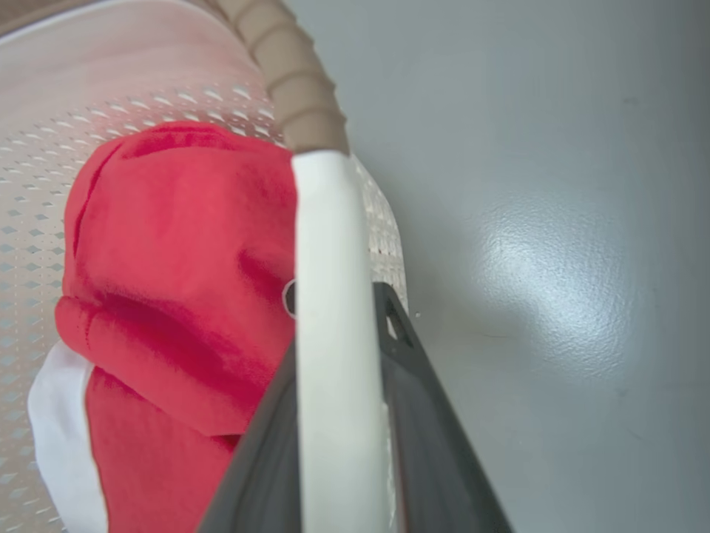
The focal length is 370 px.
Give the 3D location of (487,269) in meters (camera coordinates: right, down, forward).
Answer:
(0.073, 0.002, 0.205)

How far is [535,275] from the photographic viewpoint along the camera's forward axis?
0.196 m

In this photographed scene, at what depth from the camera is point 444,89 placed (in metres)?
0.210

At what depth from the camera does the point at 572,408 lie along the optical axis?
193 mm

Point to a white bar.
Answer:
(333, 295)

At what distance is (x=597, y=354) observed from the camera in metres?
0.188

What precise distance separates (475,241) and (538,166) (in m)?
0.050

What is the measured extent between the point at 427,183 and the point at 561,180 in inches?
2.70

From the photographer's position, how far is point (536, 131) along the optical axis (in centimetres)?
19.4

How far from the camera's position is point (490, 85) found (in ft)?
0.660

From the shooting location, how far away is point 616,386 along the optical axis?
18.6 cm

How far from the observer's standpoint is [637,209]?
0.180m

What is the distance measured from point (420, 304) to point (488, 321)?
0.038 meters

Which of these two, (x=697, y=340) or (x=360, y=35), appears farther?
(x=360, y=35)

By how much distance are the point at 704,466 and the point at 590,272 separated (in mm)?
107

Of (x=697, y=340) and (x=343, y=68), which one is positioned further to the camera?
(x=343, y=68)

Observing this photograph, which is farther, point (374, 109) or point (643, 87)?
point (374, 109)

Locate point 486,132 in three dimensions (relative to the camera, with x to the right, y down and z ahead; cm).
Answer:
(7.2, -7.4, 20.3)
